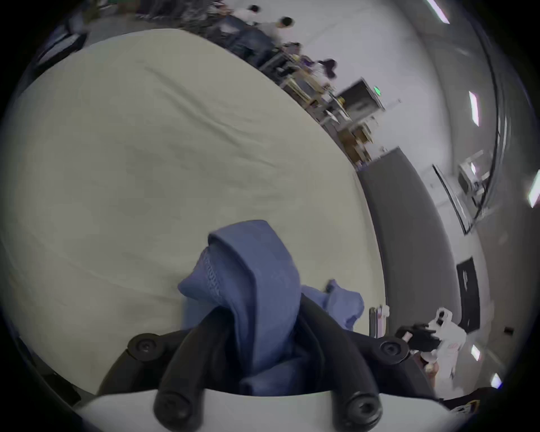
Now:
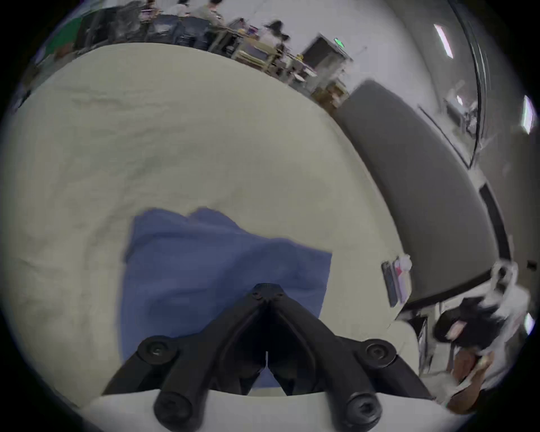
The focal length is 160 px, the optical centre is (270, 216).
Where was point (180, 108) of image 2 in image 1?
[282, 174]
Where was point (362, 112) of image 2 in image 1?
[384, 180]
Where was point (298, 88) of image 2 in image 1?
[329, 127]
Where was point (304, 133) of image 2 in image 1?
[343, 203]
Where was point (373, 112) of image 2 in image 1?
[393, 184]
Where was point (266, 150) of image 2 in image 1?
[326, 224]
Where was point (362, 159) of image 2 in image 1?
[373, 222]
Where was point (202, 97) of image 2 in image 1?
[291, 162]
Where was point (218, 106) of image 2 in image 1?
[302, 175]
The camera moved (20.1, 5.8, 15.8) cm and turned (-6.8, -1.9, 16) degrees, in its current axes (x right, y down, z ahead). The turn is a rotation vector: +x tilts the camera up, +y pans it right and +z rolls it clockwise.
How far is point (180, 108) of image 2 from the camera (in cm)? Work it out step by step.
Same point in image 1: (282, 174)
Lens distortion: too large to triangulate
Depth by eye ~ 25.6 cm
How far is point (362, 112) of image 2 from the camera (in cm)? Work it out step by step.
Same point in image 1: (384, 180)
Lens distortion: too large to triangulate
Depth by eye ~ 85.8 cm
